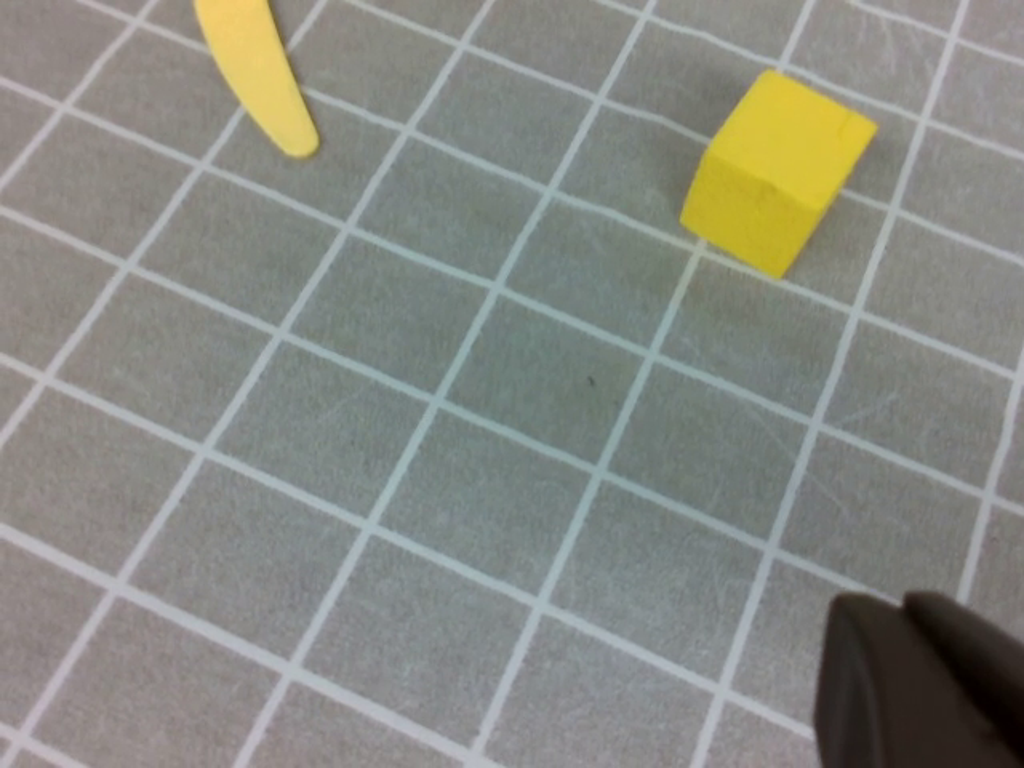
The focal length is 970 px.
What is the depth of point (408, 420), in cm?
26.2
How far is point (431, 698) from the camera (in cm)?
23.3
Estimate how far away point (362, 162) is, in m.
0.295
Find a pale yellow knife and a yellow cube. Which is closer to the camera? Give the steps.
Pale yellow knife: pixel (240, 31), depth ≈ 31.1 cm
Yellow cube: pixel (788, 148), depth ≈ 26.3 cm
Compare the depths: 26.3 < 31.1
Answer: yellow cube
